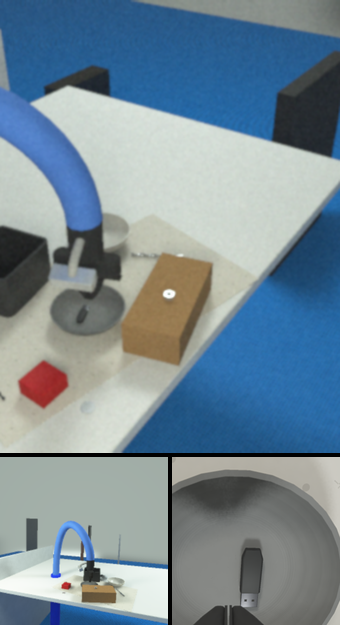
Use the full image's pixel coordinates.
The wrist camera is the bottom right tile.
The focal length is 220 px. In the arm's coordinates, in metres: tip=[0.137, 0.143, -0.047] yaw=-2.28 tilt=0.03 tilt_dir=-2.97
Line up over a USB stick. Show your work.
USB stick: pixel (250, 576)
Spot straight below the gripper: (226, 573)
Gap right in the image ≈ 0.016 m
Gap up in the image ≈ 0.002 m
Image right, in the arm's axes = (cos(yaw), sin(yaw)) = (cos(-2.28), sin(-2.28)) = (-0.651, -0.759)
Image up, in the arm's axes = (-sin(yaw), cos(yaw)) = (0.759, -0.651)
Move = gap right * image right + gap up * image up = 0.016 * (-0.651, -0.759) + 0.002 * (0.759, -0.651) = (-0.009, -0.013) m
Goal = tip + move = (0.137, 0.143) + (-0.009, -0.013) = (0.128, 0.130) m
Length of the move = sqrt((-0.009)^2 + (-0.013)^2) = 0.016 m
Already lined up (within 0.02 m)? 0.016 < 0.02, so yes
